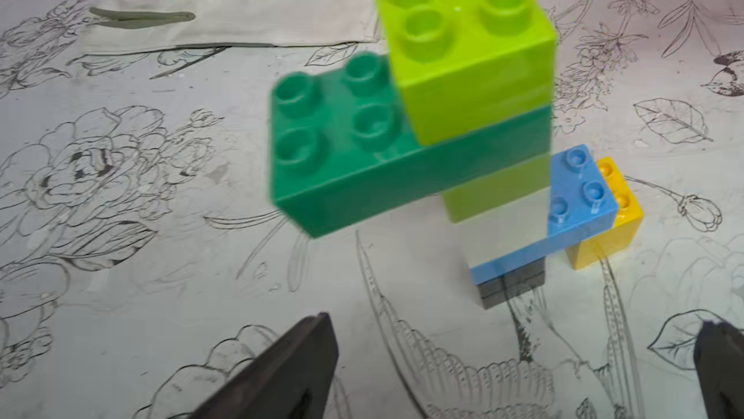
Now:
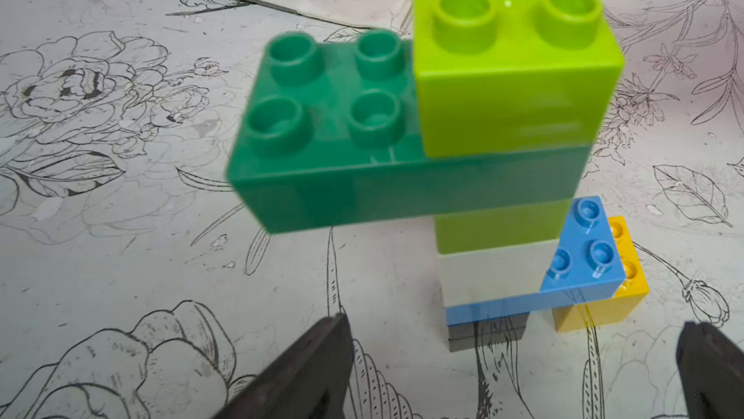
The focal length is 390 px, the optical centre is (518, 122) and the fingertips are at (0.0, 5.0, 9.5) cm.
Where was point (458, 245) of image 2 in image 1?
[467, 212]
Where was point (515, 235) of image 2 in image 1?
[512, 192]
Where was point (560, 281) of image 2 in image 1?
[564, 223]
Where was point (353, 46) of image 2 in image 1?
[342, 72]
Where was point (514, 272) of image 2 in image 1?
[521, 224]
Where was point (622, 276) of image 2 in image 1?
[616, 207]
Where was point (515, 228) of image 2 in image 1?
[510, 186]
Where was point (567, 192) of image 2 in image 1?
[545, 146]
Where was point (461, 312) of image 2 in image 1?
[485, 270]
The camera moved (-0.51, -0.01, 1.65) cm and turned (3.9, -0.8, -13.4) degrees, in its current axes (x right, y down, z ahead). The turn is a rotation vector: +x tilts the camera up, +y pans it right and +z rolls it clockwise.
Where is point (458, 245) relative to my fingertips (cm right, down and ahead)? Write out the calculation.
Match in image 1: (467, 212)
Lens distortion: small
Corrected for the turn = (467, 212) rotated by (-3.9, 0.8, 13.4) degrees = (449, 226)
Parallax in y = 226 - 245 = -19 px
Pixels from centre = 226 - 122 = 104 px
Depth = (focal length * move down - pixels from centre * move ahead) / parallax = (390 * (-0.01) - 104 * 1.65) / (-19) = (-3.9 - 171.6) / (-19) = -175.5 / (-19) = 9.2 cm
Right of the camera ~ -1.4 cm
Down from the camera ~ 2.7 cm
From the fingertips = (right, down, depth) - fingertips = (-1.4, 2.7, 9.2) - (0.0, 5.0, 9.5) = (-1.4, -2.3, -0.3) cm
Between the fingers? no
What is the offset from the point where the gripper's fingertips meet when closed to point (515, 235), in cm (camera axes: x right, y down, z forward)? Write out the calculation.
Match in image 1: (512, 192)
Lens distortion: small, but non-square pixels can throw off triangulation
Depth by eye ~ 9.6 cm
Right of the camera ~ -0.1 cm
Down from the camera ~ 2.6 cm
From the fingertips = (right, down, depth) - fingertips = (-0.1, 2.6, 9.6) - (0.0, 5.0, 9.5) = (-0.1, -2.4, 0.1) cm
Between the fingers? no
